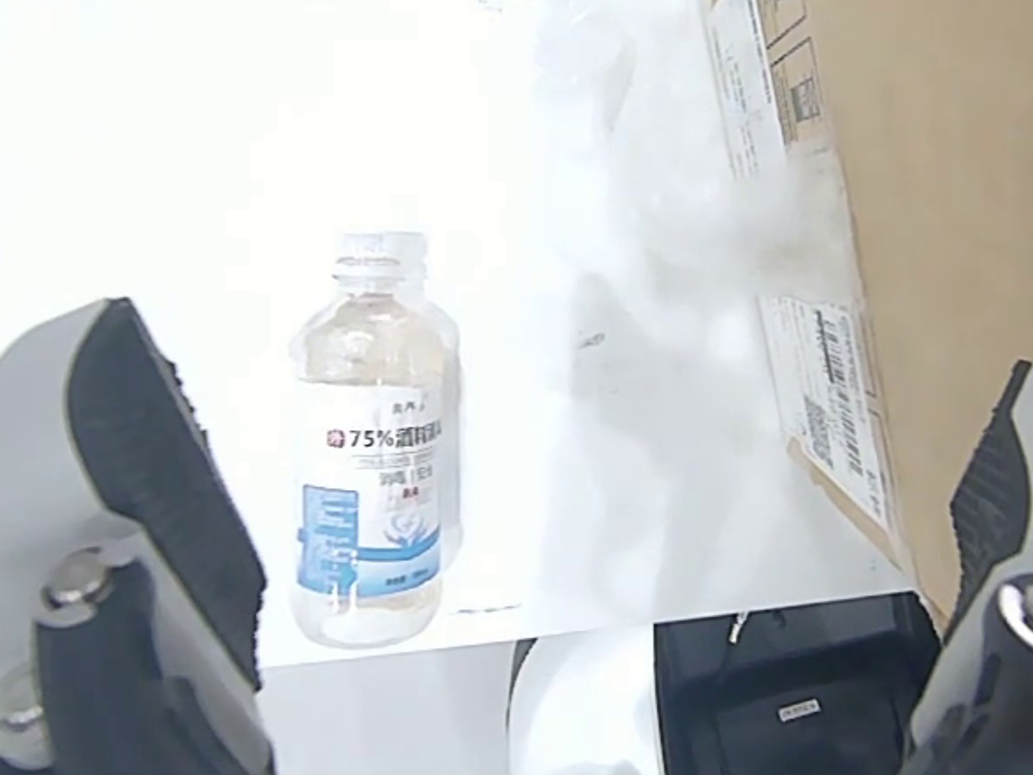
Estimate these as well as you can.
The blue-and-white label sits 350 millimetres from the camera.
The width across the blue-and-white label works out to 57 millimetres.
